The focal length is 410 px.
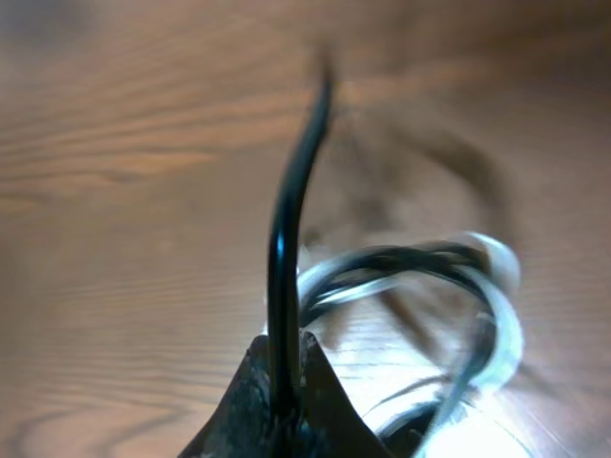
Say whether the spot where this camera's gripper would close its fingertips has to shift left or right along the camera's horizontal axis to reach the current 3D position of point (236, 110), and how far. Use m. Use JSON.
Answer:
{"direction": "left", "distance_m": 0.040}

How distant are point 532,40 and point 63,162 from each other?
1.125 feet

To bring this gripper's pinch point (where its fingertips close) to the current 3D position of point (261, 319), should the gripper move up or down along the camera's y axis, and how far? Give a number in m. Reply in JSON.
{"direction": "down", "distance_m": 0.028}

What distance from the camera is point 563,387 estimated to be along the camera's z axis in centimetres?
22.7

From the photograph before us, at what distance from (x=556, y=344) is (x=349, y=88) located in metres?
0.183

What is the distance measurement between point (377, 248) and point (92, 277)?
0.764 ft

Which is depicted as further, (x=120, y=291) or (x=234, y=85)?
(x=120, y=291)

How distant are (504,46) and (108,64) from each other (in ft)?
0.904

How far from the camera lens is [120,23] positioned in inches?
12.04

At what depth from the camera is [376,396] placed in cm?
25.8

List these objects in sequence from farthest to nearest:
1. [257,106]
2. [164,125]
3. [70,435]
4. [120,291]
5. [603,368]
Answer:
[70,435] > [120,291] > [164,125] > [257,106] > [603,368]

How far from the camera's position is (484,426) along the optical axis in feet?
0.787

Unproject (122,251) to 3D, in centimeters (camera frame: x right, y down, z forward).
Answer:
(-14.4, 1.8, 31.6)

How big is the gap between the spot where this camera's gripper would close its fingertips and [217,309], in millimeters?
206

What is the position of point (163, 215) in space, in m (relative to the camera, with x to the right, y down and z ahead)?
(-0.106, -0.010, 0.302)

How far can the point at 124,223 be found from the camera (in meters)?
0.314

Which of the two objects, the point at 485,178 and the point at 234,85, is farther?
the point at 234,85

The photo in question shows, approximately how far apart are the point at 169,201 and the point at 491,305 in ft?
0.728

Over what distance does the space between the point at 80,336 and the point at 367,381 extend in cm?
24.1

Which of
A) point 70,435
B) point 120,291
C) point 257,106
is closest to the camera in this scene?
point 257,106

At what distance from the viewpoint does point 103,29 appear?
12.25 inches

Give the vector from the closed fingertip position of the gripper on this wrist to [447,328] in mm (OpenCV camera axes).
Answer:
(88, 23, 148)

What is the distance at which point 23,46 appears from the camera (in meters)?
0.340

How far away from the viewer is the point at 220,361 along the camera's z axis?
293 mm

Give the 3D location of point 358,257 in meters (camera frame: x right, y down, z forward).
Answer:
(0.032, 0.018, 0.257)

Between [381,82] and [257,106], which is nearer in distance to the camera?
[381,82]

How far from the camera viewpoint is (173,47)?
291mm
